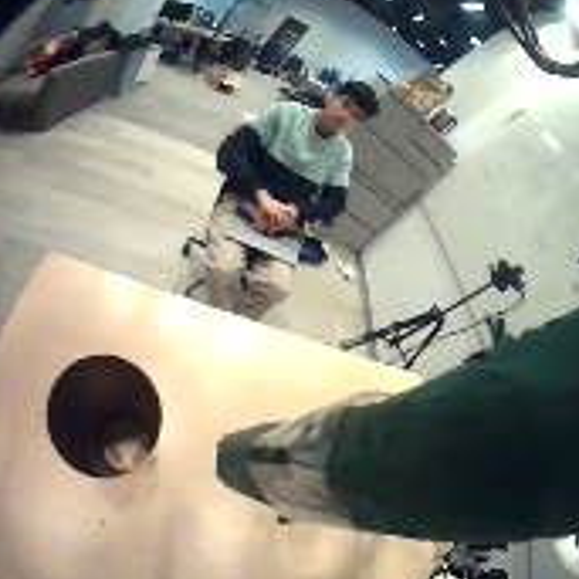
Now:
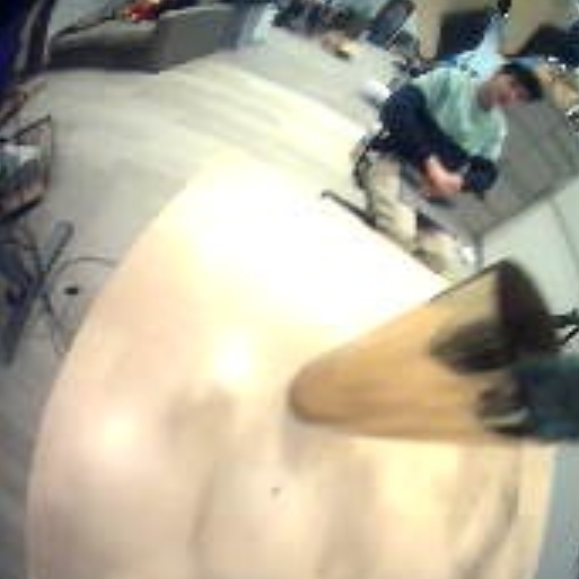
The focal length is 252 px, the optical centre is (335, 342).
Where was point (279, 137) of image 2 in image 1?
[149, 188]
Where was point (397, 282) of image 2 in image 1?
[195, 337]
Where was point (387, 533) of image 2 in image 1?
[213, 556]
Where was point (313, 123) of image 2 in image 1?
[184, 168]
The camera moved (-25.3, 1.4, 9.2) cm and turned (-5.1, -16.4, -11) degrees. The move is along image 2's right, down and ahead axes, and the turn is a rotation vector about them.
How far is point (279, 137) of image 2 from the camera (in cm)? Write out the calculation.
In image 1: (149, 188)
Lens distortion: too large to triangulate
Depth by eye ≈ 135.3 cm
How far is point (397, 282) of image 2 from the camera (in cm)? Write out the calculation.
In image 1: (195, 337)
Lens distortion: too large to triangulate
Depth by eye ≈ 46.5 cm
